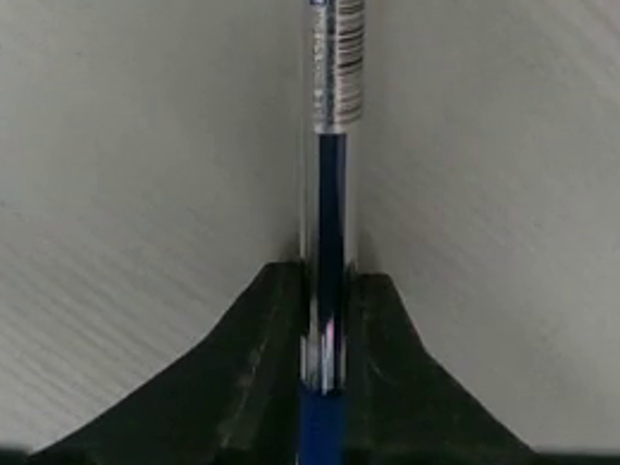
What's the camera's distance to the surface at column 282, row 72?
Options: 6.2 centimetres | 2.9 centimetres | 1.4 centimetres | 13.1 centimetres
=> 13.1 centimetres
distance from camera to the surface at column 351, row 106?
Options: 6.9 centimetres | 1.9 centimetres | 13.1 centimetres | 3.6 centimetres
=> 13.1 centimetres
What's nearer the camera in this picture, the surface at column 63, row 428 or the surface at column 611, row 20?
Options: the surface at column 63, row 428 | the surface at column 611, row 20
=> the surface at column 611, row 20
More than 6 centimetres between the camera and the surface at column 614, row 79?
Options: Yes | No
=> Yes
